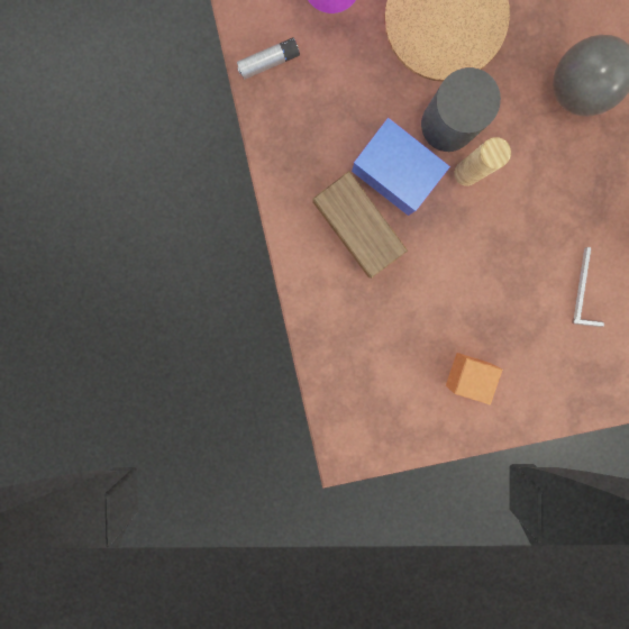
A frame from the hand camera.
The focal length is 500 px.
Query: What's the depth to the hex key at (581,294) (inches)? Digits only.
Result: 16.5
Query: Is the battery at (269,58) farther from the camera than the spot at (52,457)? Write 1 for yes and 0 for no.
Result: 0
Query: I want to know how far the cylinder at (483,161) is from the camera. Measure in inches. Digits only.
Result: 13.7
